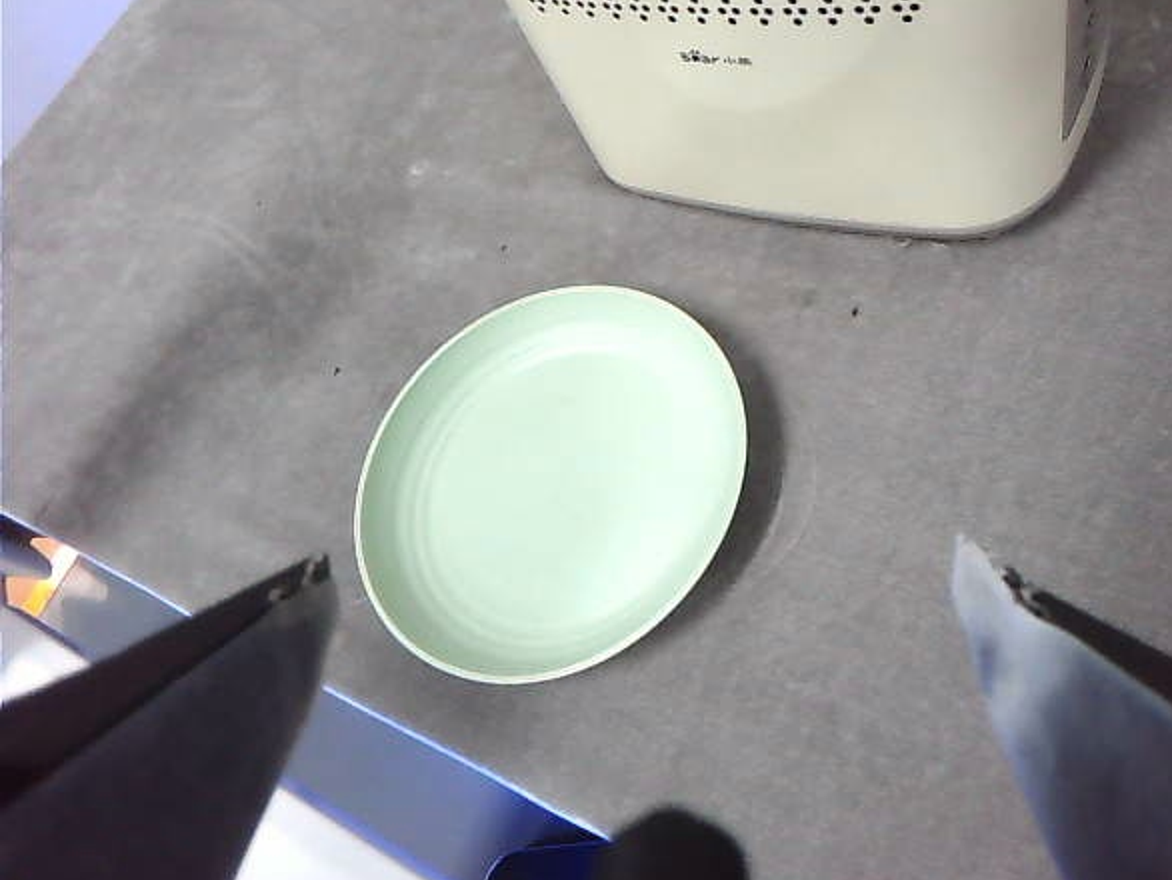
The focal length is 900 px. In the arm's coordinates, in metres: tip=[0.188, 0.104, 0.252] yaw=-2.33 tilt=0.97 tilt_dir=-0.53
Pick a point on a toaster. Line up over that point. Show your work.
Toaster: pixel (877, 79)
Going straight down, the gripper lands at: (852, 815)
Gap right in the picture ~ 0.049 m
Gap up in the picture ~ 0.235 m
Picture right, in the arm's axes = (cos(yaw), sin(yaw)) = (cos(-2.33), sin(-2.33)) = (-0.688, -0.725)
Picture up, in the arm's axes = (-sin(yaw), cos(yaw)) = (0.725, -0.688)
Move = gap right * picture right + gap up * picture up = 0.049 * (-0.688, -0.725) + 0.235 * (0.725, -0.688) = (0.137, -0.197) m
Target = tip + move = (0.188, 0.104) + (0.137, -0.197) = (0.325, -0.093) m
Length of the move = sqrt(0.137**2 + (-0.197)**2) = 0.240 m
Lined up already (within 0.02 m)? 0.240 >= 0.02, so no
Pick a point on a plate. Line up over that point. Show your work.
Plate: pixel (557, 463)
Going straight down, the gripper lands at: (852, 815)
Gap right in the picture ~ -0.125 m
Gap up in the picture ~ 0.159 m
Picture right, in the arm's axes = (cos(yaw), sin(yaw)) = (cos(-2.33), sin(-2.33)) = (-0.688, -0.725)
Picture up, in the arm's axes = (-sin(yaw), cos(yaw)) = (0.725, -0.688)
Move = gap right * picture right + gap up * picture up = -0.125 * (-0.688, -0.725) + 0.159 * (0.725, -0.688) = (0.201, -0.019) m
Target = tip + move = (0.188, 0.104) + (0.201, -0.019) = (0.389, 0.085) m
Length of the move = sqrt(0.201**2 + (-0.019)**2) = 0.202 m
Lined up already (within 0.02 m)? 0.202 >= 0.02, so no
